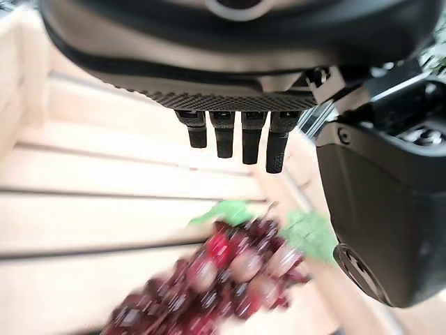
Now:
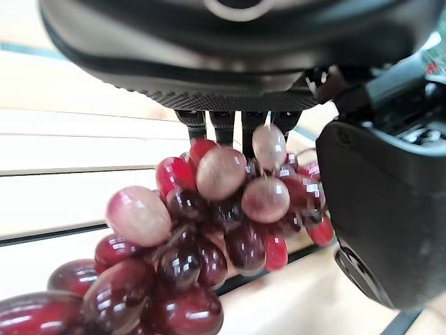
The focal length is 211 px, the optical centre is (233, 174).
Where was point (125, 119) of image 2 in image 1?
[180, 149]
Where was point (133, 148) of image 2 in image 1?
[187, 183]
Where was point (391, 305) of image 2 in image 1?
on the gripper
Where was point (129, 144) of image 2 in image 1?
[185, 178]
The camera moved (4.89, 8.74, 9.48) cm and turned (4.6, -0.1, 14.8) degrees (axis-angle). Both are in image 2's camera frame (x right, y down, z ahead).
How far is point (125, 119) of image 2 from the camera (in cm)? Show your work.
Same point in image 1: (180, 149)
Lens distortion: small
With the camera's turn undone = (180, 149) rotated by (-4.6, 0.1, -14.8) degrees = (178, 180)
Parallax in y = 180 − 119 = 61 px
Pixels from centre = 180 − 174 = 6 px
Depth = (focal length × move down − pixels from centre × move ahead) ÷ parallax = (211 × 8.74 − 6 × 9.48) ÷ 61 = (1844.14 − 56.88) ÷ 61 = 1787.26 ÷ 61 = 29.3 cm
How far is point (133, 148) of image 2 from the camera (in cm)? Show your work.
Same point in image 1: (187, 183)
Lens distortion: small
With the camera's turn undone = (187, 183) rotated by (-4.6, 0.1, -14.8) degrees = (193, 211)
Parallax in y = 211 − 148 = 63 px
Pixels from centre = 211 − 174 = 37 px
Depth = (focal length × move down − pixels from centre × move ahead) ÷ parallax = (211 × 8.74 − 37 × 9.48) ÷ 63 = (1844.14 − 350.76) ÷ 63 = 1493.38 ÷ 63 = 23.7 cm
